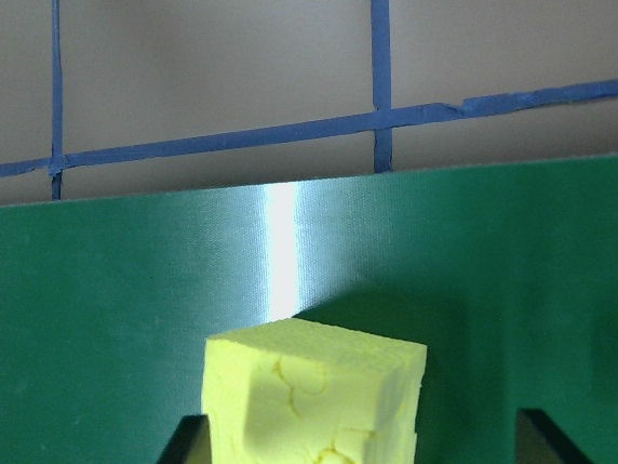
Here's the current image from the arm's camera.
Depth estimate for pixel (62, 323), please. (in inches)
Approx. 10.5 in
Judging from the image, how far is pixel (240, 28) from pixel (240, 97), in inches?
Approx. 1.6 in
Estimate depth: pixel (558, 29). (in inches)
Approx. 9.0 in
